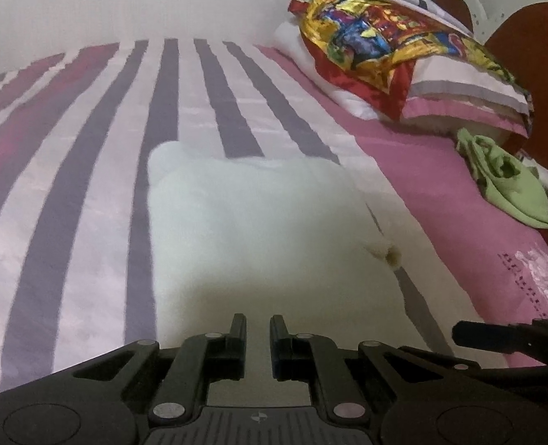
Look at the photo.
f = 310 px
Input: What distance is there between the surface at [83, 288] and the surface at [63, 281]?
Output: 2.3 cm
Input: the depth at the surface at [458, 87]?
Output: 47.8 cm
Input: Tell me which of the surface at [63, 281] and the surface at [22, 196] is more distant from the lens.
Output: the surface at [22, 196]
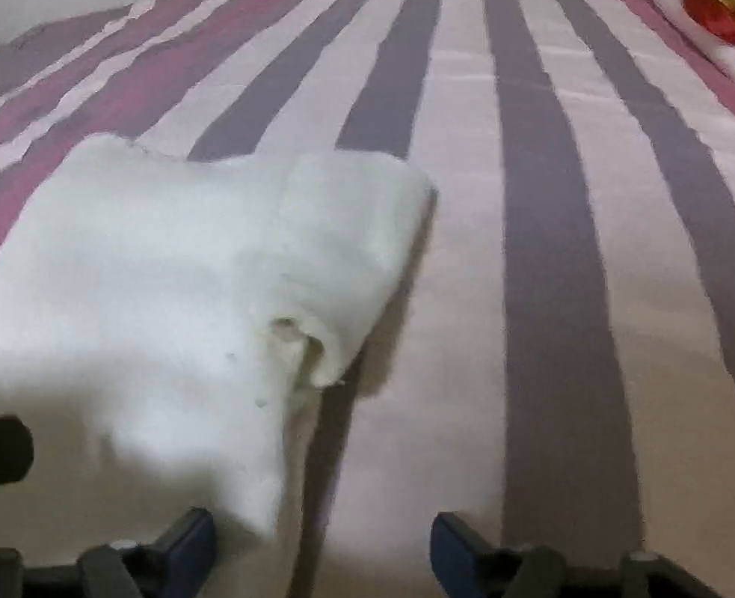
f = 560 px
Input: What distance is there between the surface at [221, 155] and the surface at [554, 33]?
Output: 40.6 cm
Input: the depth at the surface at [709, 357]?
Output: 20.0 cm
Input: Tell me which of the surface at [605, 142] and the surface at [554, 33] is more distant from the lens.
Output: the surface at [554, 33]
